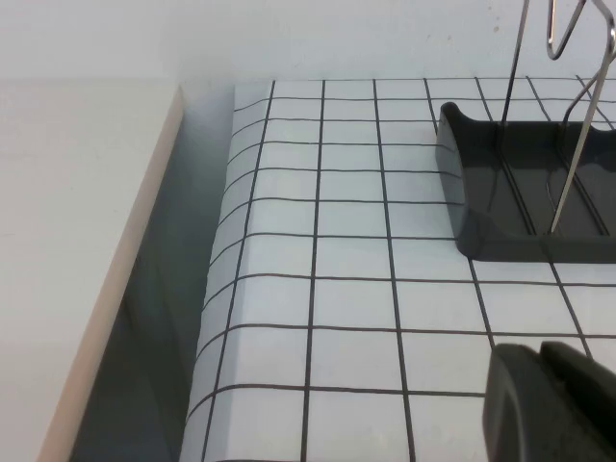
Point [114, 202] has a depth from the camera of 437 millimetres.
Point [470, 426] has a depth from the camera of 292 millimetres.
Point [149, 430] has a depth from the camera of 826 millimetres.
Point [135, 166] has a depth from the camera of 478 millimetres.
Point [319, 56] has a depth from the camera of 587 millimetres.
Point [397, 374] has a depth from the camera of 318 millimetres.
